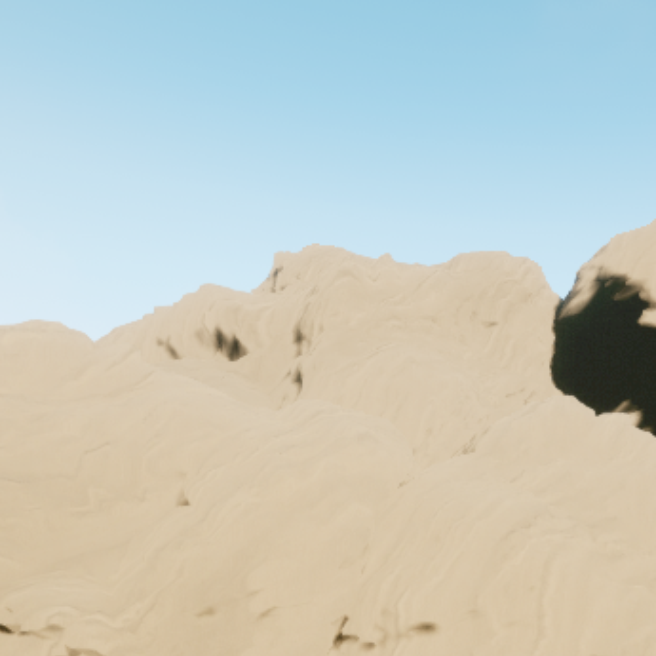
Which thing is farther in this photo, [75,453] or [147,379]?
[147,379]

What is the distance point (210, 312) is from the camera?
48.2m

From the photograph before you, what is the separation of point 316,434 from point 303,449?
144 centimetres

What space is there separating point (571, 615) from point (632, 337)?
2572 cm

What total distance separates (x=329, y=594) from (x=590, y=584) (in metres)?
11.0

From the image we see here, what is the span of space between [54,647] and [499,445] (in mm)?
22199

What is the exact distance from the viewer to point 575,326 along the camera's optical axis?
47.5m

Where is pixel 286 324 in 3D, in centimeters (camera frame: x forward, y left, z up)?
(4785, 289, -1)

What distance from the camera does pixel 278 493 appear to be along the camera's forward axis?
83.4 ft

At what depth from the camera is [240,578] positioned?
2274 centimetres

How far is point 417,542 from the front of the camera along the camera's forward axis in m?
25.1

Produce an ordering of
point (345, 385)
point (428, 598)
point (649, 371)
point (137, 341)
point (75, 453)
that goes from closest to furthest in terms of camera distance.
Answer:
point (428, 598)
point (75, 453)
point (345, 385)
point (649, 371)
point (137, 341)

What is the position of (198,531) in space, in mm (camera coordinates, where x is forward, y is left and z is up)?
(23858, 4963, -8023)

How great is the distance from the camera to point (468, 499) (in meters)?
25.8

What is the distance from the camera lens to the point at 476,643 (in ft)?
72.6

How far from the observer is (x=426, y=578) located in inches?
907

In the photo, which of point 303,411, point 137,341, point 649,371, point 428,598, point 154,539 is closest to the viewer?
point 428,598

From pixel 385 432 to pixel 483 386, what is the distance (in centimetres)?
1397

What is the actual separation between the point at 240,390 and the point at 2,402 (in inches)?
549

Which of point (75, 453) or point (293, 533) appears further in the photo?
point (75, 453)

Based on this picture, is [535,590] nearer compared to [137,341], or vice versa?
[535,590]

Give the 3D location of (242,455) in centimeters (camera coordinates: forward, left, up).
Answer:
(2754, 371, -581)

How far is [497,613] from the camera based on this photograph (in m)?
22.3
